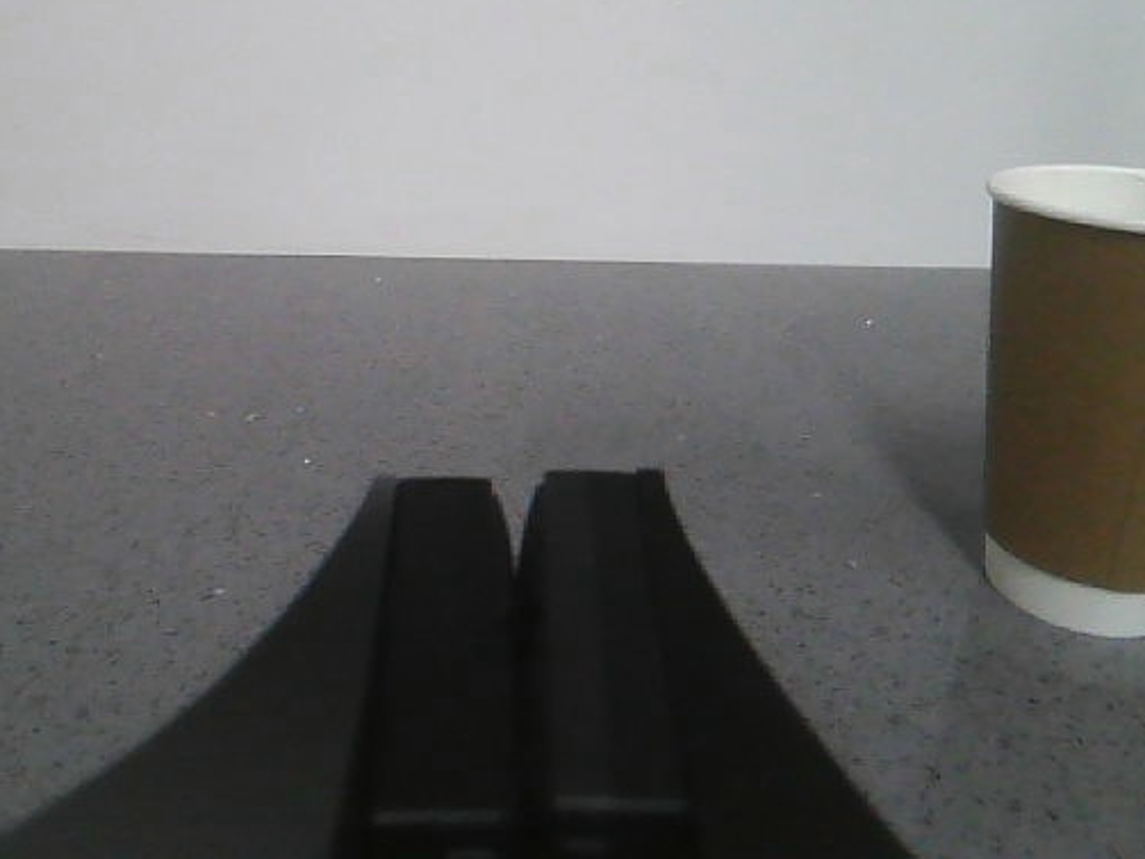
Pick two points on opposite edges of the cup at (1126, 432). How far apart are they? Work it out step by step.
Actual span ≈ 14.9 cm
Edges: (1125, 636), (1129, 169)
Span in the image = sqrt((1129 - 1125)^2 + (636 - 169)^2) = 467 px
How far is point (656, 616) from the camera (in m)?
0.090
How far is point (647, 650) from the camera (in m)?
0.085
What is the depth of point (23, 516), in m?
0.407
